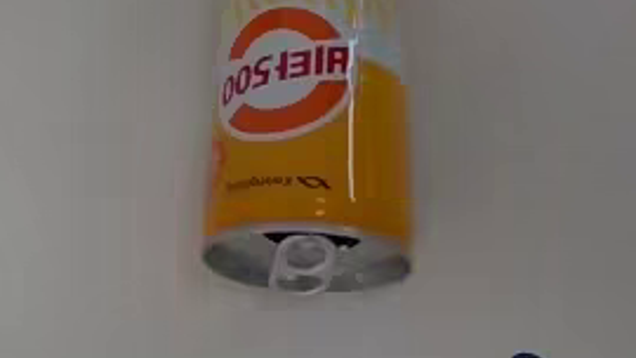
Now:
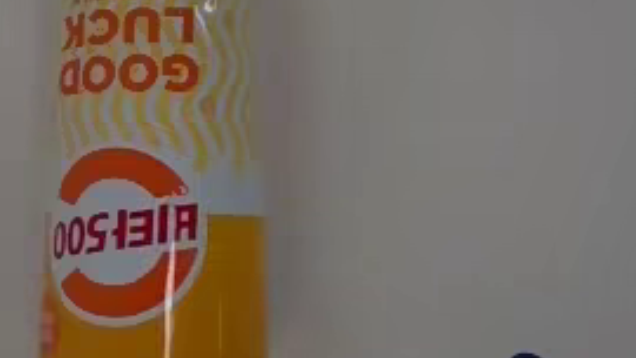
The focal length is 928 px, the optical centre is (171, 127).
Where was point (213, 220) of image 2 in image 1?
[362, 61]
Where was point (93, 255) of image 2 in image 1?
[258, 89]
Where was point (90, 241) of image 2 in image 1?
[256, 79]
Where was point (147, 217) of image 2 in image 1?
[305, 56]
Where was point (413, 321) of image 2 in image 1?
[553, 201]
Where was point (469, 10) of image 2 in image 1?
out of view
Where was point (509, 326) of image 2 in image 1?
out of view
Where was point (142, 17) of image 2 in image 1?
out of view
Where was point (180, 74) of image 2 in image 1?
out of view
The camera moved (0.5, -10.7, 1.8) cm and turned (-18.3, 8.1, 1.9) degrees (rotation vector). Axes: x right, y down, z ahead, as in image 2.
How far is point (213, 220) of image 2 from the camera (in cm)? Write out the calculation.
Same point in image 1: (362, 61)
Lens distortion: small
Without the rotation = (362, 61) rotated by (18.3, -8.1, -1.9) degrees = (229, -255)
Parallax in y = -255 - 220 = -475 px
Pixels from centre = -255 - 127 = -382 px
Depth = (focal length * move down - pixels from centre * move ahead) / parallax = (928 * (-10.7) - (-382) * 1.8) / (-475) = (-9929.6 - (-687.6)) / (-475) = -9242 / (-475) = 19.5 cm
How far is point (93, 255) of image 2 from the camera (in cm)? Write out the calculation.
Same point in image 1: (258, 89)
Lens distortion: small
Without the rotation = (258, 89) rotated by (18.3, -8.1, -1.9) degrees = (120, -223)
Parallax in y = -223 - 255 = -478 px
Pixels from centre = -223 - 127 = -350 px
Depth = (focal length * move down - pixels from centre * move ahead) / parallax = (928 * (-10.7) - (-350) * 1.8) / (-478) = (-9929.6 - (-630)) / (-478) = -9299.6 / (-478) = 19.5 cm
